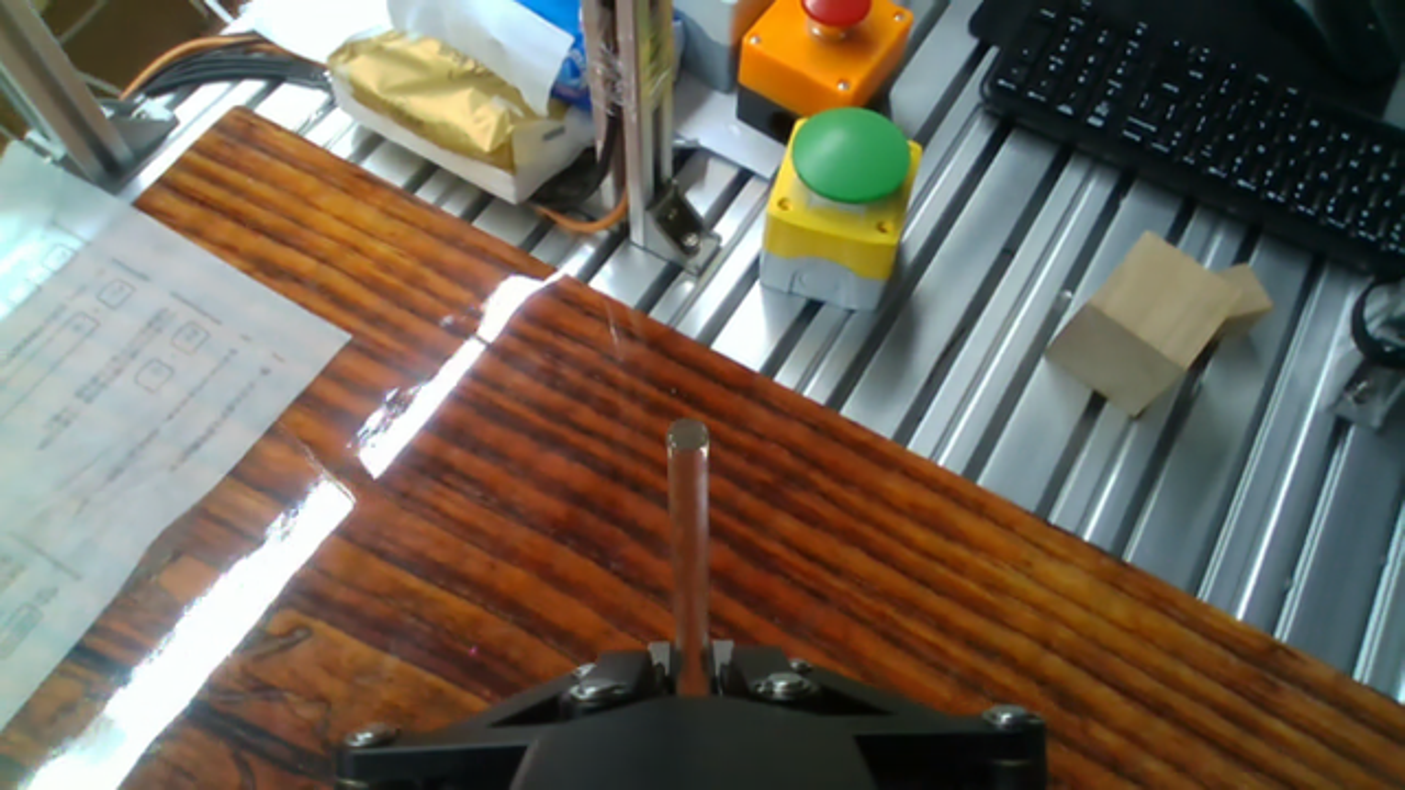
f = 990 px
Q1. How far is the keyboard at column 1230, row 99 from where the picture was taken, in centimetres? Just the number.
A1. 62

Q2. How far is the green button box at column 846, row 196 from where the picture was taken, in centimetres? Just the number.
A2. 49

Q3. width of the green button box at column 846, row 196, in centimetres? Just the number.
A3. 7

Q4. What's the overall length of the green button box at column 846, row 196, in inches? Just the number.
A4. 4

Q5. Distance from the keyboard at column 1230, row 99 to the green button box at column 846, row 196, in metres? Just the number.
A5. 0.30

